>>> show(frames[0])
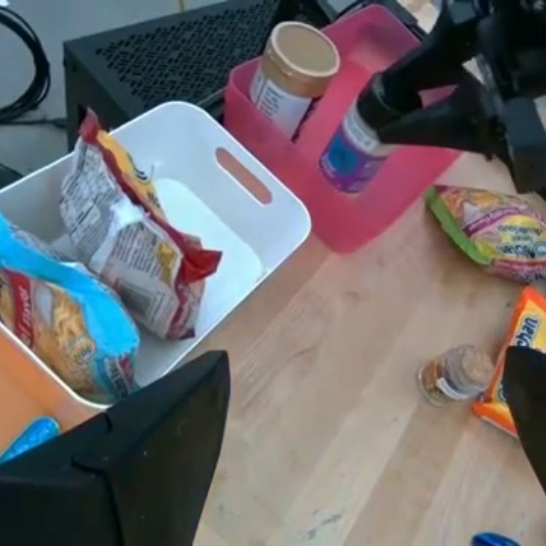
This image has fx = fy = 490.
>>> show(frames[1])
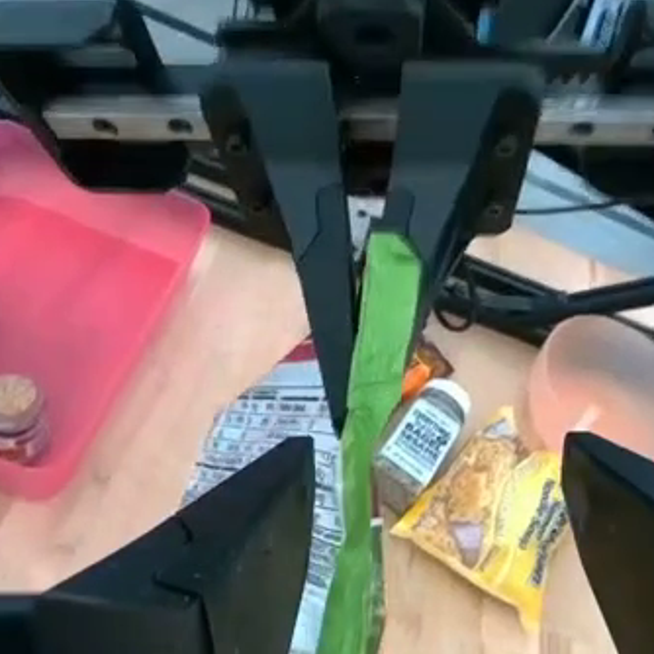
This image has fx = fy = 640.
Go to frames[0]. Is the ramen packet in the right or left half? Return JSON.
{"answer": "left"}
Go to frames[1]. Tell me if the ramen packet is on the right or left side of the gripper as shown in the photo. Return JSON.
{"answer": "right"}
